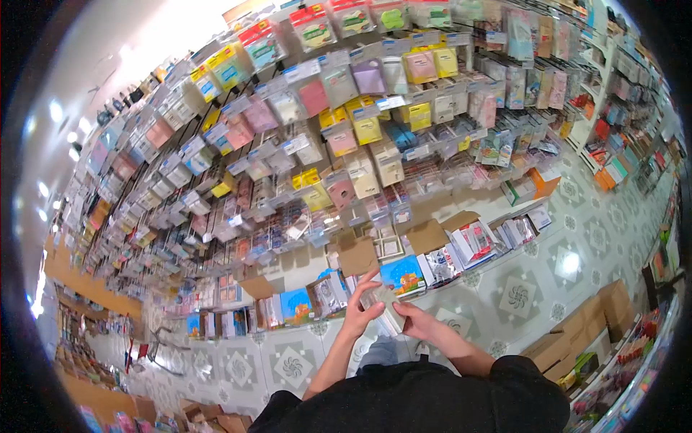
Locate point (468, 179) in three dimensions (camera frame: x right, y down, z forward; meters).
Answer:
(0.609, -0.212, 1.089)

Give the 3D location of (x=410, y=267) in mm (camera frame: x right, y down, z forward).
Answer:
(331, 303, 1333)

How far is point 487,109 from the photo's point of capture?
0.654 meters

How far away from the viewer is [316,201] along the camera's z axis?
38.02 inches

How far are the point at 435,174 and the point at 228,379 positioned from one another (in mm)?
2402

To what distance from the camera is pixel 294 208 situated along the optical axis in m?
1.204

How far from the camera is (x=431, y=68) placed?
1.782 ft

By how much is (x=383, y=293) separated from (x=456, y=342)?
0.208 metres

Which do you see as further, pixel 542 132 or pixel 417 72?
pixel 542 132

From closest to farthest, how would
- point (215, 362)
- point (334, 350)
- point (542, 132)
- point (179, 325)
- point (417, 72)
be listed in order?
point (334, 350) < point (417, 72) < point (542, 132) < point (215, 362) < point (179, 325)

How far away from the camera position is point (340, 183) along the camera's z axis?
34.33 inches

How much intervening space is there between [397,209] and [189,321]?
7.361ft

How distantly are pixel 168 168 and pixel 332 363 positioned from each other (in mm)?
765

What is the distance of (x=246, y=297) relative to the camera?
1.519 metres

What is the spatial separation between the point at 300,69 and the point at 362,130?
0.326 meters

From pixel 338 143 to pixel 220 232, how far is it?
2.621 ft

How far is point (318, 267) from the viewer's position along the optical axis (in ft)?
5.365

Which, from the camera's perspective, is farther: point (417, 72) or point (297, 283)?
point (297, 283)

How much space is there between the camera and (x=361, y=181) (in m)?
0.849

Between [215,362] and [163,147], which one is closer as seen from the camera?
[163,147]

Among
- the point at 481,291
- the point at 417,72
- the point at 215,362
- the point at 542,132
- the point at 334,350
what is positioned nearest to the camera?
the point at 334,350

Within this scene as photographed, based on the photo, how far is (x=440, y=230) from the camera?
1.363m

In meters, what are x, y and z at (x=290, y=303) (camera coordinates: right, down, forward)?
(-0.465, 0.588, 1.411)
